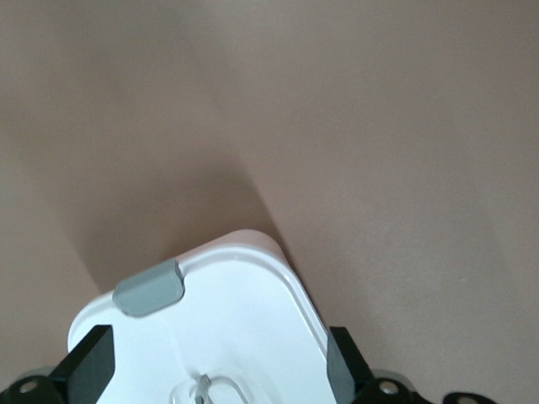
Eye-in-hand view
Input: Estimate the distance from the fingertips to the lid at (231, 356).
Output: 168 mm.
